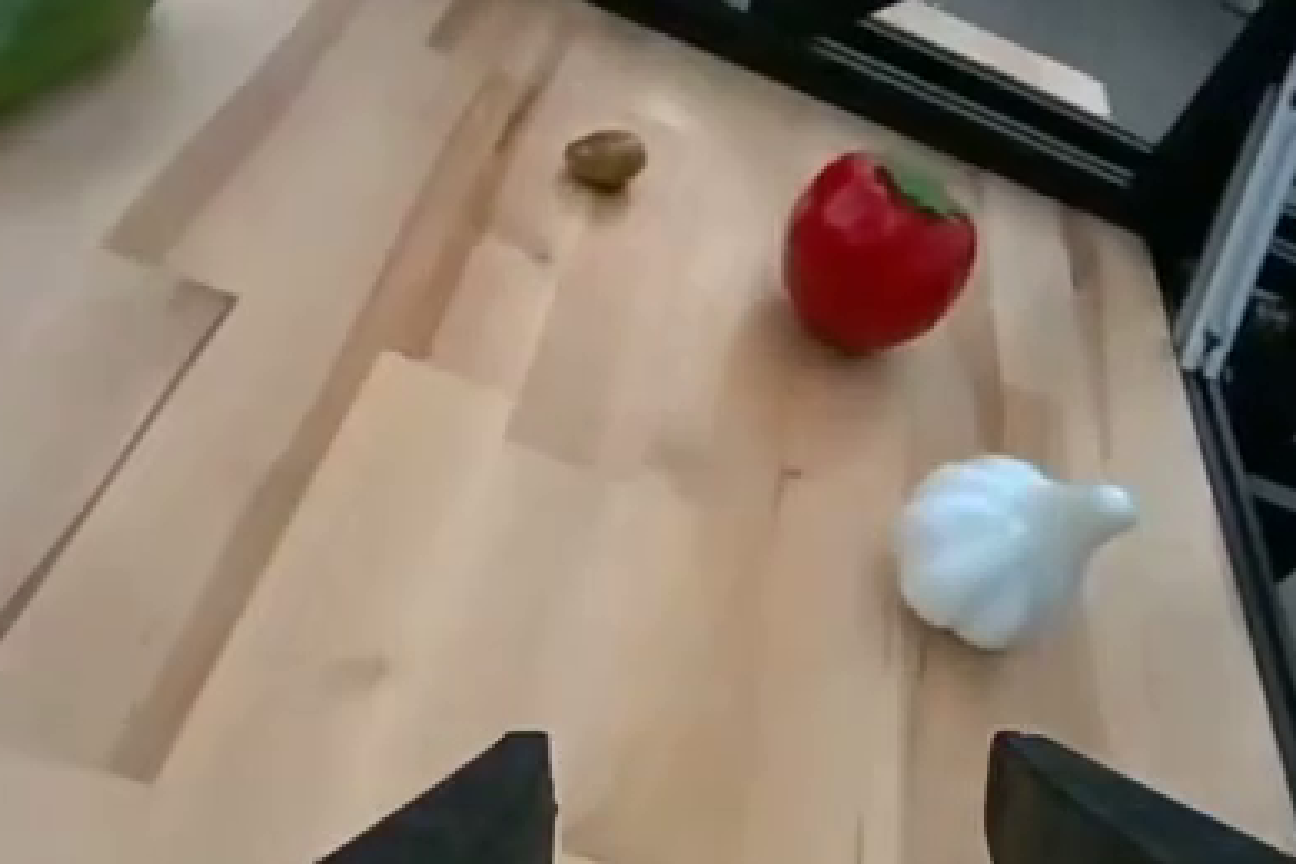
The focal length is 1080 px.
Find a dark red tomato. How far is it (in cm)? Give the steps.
Pixel: (878, 230)
Opposite edges: (803, 321), (939, 185)
Apparent size = sqrt((939 - 803)^2 + (321 - 185)^2) = 192 px
Actual size: about 6.6 cm
Distance from the camera = focal length * actual size / apparent size = 1080 * 6.6 / 192 = 37.1 cm
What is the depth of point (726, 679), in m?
0.299
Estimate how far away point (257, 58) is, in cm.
39.7
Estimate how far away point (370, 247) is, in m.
0.356
